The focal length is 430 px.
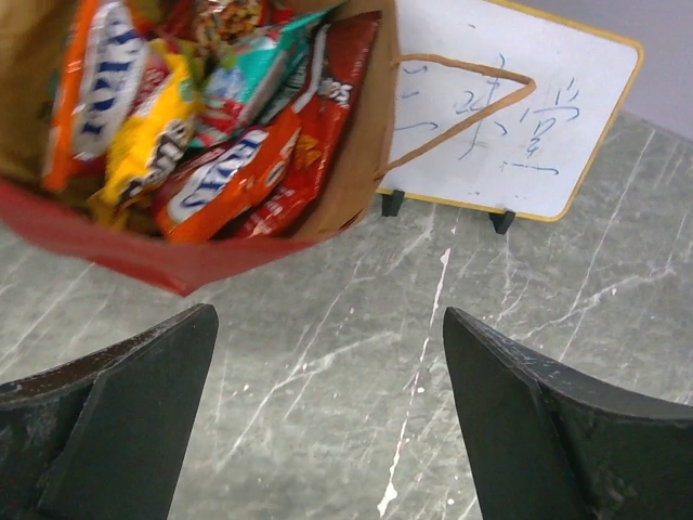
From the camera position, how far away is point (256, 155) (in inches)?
12.03

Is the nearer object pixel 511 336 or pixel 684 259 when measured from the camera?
pixel 511 336

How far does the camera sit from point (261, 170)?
307 mm

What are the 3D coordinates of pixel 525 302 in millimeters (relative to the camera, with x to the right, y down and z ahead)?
(236, 52, 552)

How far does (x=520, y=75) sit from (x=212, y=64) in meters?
0.31

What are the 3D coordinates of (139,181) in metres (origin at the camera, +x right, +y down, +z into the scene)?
(-0.130, -0.051, 0.265)

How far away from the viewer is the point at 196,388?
0.432ft

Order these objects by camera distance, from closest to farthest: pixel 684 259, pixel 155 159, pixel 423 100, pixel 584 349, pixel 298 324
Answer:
pixel 155 159 < pixel 423 100 < pixel 298 324 < pixel 584 349 < pixel 684 259

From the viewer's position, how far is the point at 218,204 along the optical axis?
0.976 feet

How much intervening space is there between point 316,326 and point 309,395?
0.256ft

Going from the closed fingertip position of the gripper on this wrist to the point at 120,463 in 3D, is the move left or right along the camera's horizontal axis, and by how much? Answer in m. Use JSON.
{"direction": "left", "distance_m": 0.049}

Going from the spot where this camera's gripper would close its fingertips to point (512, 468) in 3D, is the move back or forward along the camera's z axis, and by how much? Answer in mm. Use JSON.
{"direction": "back", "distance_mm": 60}

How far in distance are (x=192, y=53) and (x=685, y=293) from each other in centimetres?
72.0

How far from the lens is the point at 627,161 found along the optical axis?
1.994 ft

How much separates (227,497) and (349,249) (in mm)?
301

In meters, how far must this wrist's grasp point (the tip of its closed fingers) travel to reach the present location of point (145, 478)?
0.08

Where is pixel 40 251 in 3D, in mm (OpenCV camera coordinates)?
(-307, -11, 421)

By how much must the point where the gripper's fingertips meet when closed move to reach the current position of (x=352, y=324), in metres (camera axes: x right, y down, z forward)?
(0.007, 0.053, 0.346)

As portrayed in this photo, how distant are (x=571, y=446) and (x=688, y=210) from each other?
75.1 cm

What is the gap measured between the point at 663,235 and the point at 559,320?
222 millimetres

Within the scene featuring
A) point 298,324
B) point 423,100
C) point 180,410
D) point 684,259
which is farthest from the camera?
point 684,259

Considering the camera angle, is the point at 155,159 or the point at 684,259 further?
the point at 684,259

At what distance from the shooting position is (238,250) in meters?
0.24

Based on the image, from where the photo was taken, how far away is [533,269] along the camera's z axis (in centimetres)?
55.9

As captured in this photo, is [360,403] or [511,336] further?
[511,336]

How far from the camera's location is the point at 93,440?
0.08 m

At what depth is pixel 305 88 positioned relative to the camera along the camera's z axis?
352 mm
